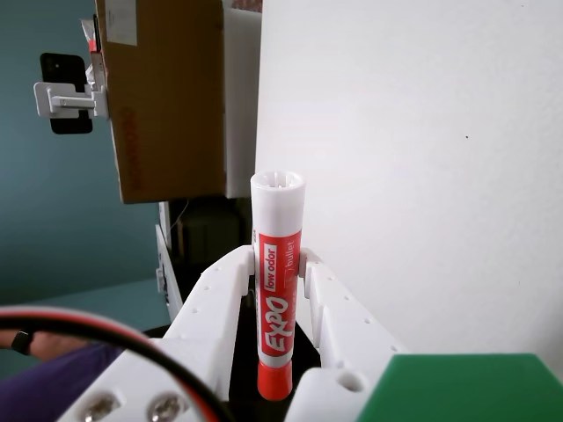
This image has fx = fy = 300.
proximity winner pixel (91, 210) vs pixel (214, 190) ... pixel (214, 190)
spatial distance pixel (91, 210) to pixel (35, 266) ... 1.0 m
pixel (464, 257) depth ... 0.2 m
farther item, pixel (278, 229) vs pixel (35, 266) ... pixel (35, 266)
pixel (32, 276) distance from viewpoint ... 3.8 m
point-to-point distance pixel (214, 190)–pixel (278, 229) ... 0.8 m
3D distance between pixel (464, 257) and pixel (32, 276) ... 4.8 m
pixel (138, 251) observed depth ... 4.2 m
